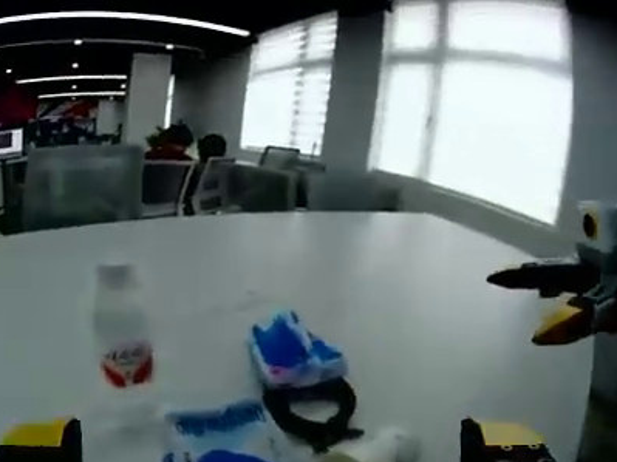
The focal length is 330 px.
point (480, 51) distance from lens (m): 2.08
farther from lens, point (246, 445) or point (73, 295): point (73, 295)
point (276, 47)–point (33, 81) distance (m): 4.63
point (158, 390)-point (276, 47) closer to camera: point (158, 390)
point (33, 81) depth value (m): 4.06
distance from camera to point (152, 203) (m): 2.00
